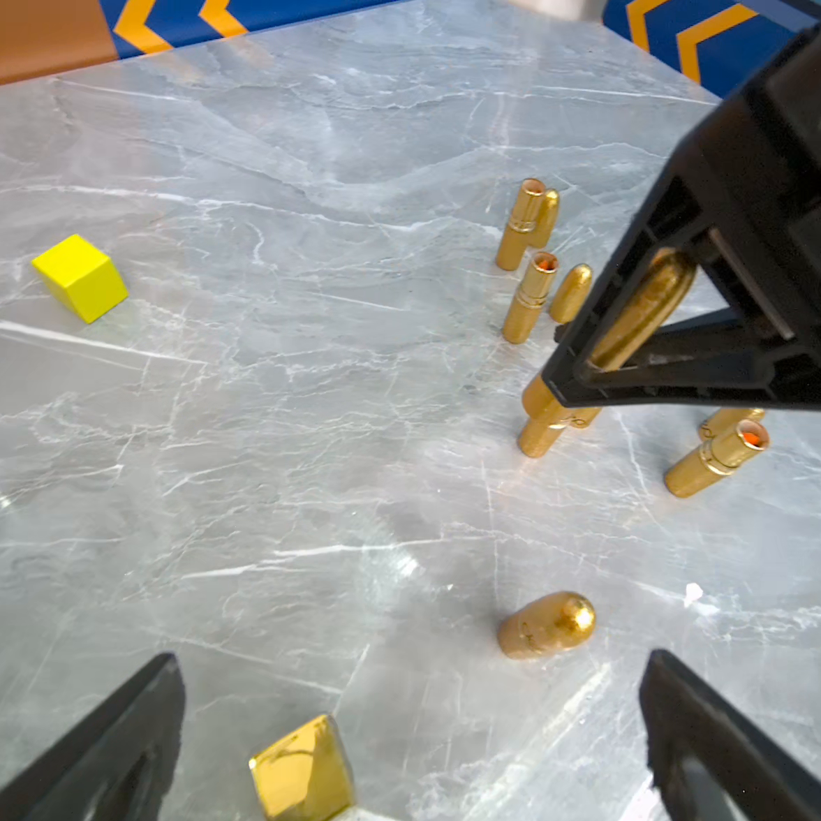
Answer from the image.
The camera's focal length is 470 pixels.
Question: To point the jaws dead-on at the square black-and-gold lipstick, how much should they move horizontally and vertically in the tool frame?
Answer: 3.1 cm left, 5.4 cm down

Question: How far must the jaws travel forward to reach the level of the lone gold cap?
Answer: 5.8 cm

Question: left or right of the gripper, the lone gold cap?
Answer: right

